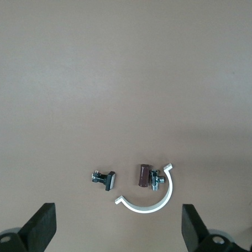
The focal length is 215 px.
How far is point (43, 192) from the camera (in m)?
0.651
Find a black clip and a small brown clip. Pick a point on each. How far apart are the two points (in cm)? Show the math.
Black clip: at (105, 179), depth ≈ 61.5 cm
Small brown clip: at (144, 174), depth ≈ 60.8 cm
Gap in the image plane ≈ 11.1 cm
Depth gap = 61.5 − 60.8 = 0.7 cm
Straight-line distance = √(gap in the image plane² + depth gap²) = √(11.1² + 0.7²) = 11.1 cm
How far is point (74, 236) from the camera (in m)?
0.670
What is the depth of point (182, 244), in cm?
66.2
